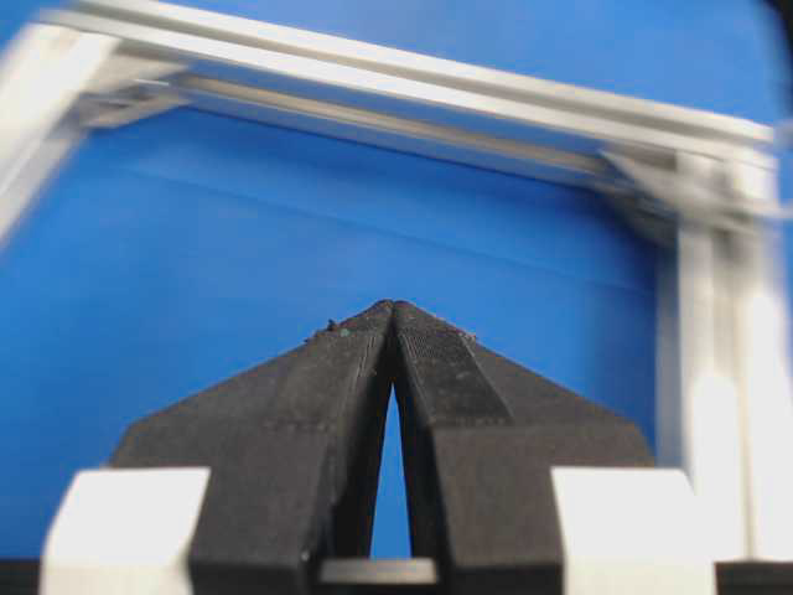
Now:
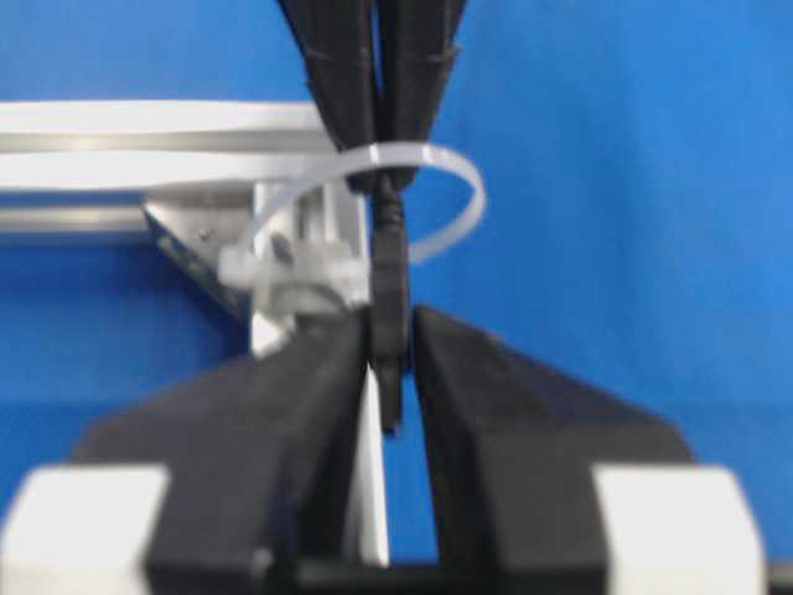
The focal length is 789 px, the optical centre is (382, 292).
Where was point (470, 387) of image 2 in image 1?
on the gripper
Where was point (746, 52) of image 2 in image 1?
out of view
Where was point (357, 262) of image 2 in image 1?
[762, 205]
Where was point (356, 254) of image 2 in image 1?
[758, 203]
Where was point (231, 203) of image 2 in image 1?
[659, 163]
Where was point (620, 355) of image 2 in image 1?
out of view
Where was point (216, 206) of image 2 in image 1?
[650, 162]
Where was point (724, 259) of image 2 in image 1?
out of view
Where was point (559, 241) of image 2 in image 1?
out of view
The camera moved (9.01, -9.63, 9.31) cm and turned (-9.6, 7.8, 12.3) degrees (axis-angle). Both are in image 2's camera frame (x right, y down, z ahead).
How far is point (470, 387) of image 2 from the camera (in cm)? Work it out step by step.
Same point in image 1: it moves with the camera, so can't triangulate
Estimated depth ~ 8.8 cm
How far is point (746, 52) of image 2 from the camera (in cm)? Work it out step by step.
Same point in image 1: out of view, so can't triangulate
Estimated depth ~ 29.3 cm
